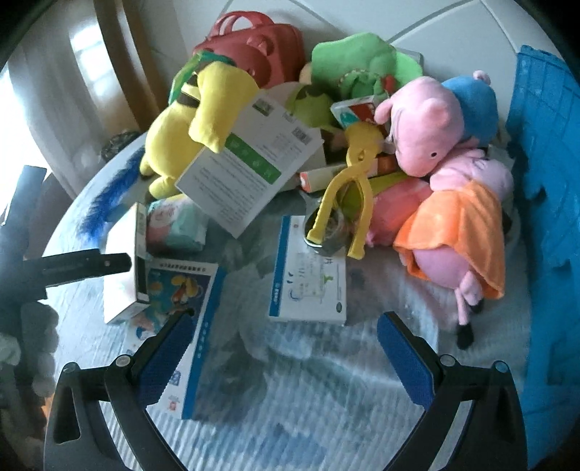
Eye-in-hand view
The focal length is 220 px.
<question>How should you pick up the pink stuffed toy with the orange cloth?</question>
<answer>Grip its soft body gently, without tugging on the cloth.</answer>
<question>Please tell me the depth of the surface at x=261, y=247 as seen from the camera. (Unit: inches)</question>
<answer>10.1</answer>
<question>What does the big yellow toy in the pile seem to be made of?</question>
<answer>Soft plush fabric</answer>
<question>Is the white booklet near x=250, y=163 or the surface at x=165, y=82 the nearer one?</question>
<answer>white booklet near x=250, y=163</answer>
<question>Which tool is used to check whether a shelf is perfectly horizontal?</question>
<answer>A spirit level</answer>
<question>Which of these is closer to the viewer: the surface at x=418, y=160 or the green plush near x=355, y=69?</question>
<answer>surface at x=418, y=160</answer>
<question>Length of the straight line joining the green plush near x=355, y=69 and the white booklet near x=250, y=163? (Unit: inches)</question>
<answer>8.2</answer>
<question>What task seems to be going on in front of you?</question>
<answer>Sorting a pile of mixed items</answer>
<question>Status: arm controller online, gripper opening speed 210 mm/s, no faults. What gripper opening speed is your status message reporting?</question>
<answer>210 mm/s</answer>
